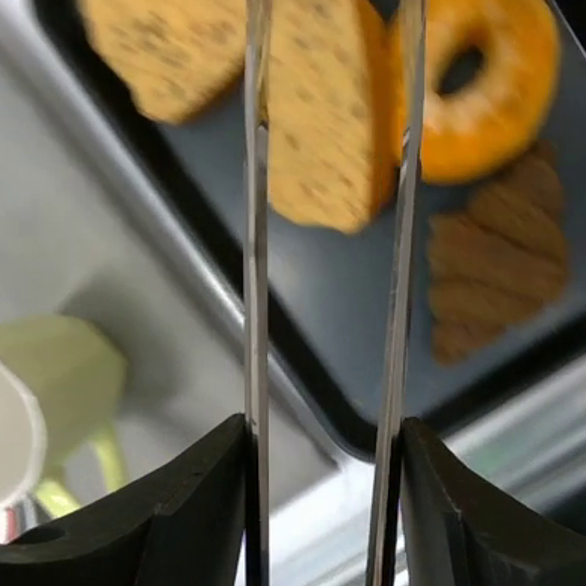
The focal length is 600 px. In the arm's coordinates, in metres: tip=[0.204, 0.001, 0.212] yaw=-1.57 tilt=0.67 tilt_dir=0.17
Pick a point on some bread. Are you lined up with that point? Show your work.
Bread: at (174, 49)
Going straight down, the gripper lands at: (384, 317)
Gap right in the picture ≈ -0.107 m
Gap up in the picture ≈ 0.139 m
Picture right, in the arm's axes = (cos(yaw), sin(yaw)) = (cos(-1.57), sin(-1.57)) = (0.001, -1.000)
Picture up, in the arm's axes = (-sin(yaw), cos(yaw)) = (1.000, 0.001)
Move = gap right × picture right + gap up × picture up = -0.107 × (0.001, -1.000) + 0.139 × (1.000, 0.001) = (0.139, 0.107) m
Goal = tip + move = (0.204, 0.001) + (0.139, 0.107) = (0.343, 0.108) m
Length of the move = √(0.139² + 0.107²) = 0.175 m
Lined up (within 0.02 m)? 0.175 ≥ 0.02, so no
